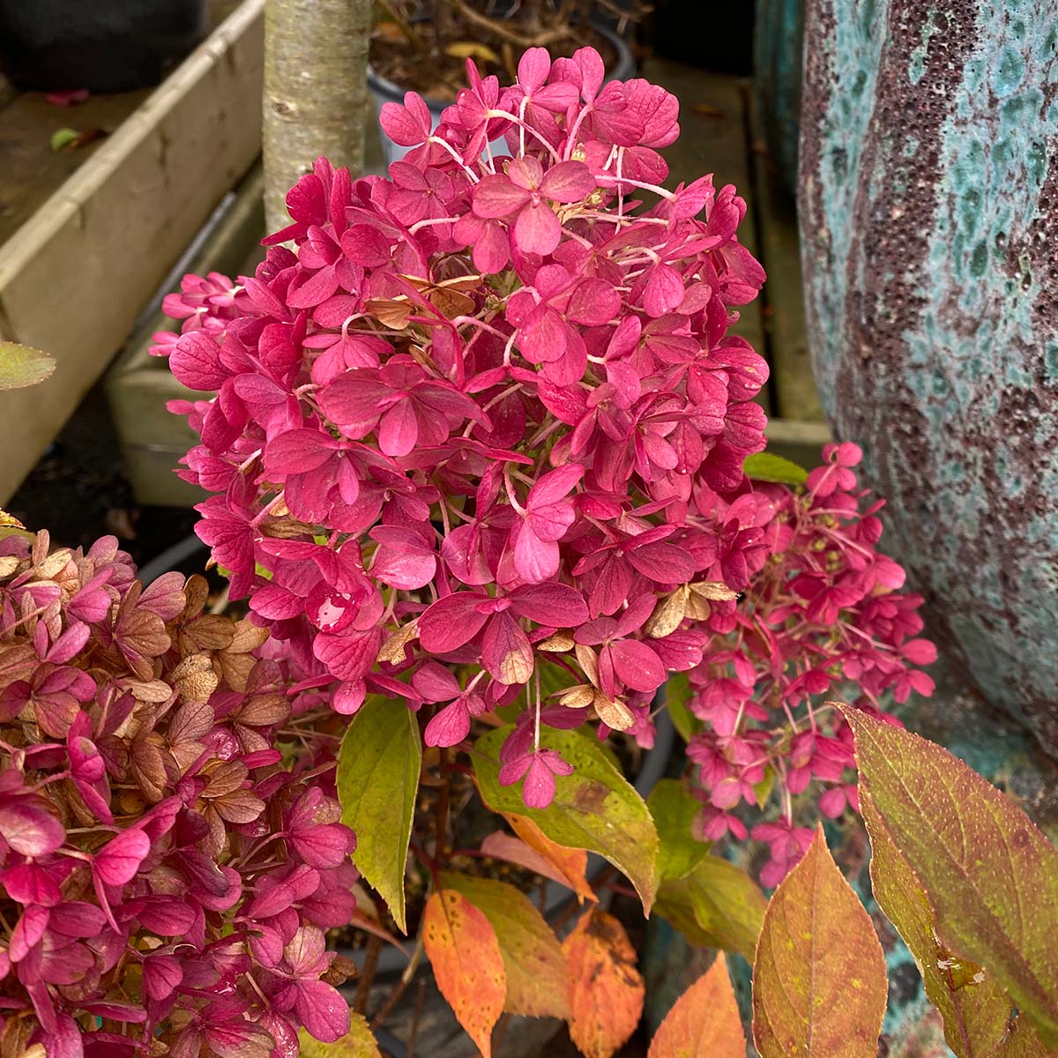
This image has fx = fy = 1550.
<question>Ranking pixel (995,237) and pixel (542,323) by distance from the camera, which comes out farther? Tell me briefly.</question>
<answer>Pixel (995,237) is further.</answer>
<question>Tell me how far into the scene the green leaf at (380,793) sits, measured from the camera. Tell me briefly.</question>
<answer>About 0.527 m from the camera.</answer>
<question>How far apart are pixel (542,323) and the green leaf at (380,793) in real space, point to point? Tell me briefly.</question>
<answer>Straight line: 0.172 m.</answer>
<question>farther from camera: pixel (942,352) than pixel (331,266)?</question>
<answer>Yes.</answer>
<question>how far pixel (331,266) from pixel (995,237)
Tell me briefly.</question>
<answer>0.249 m</answer>
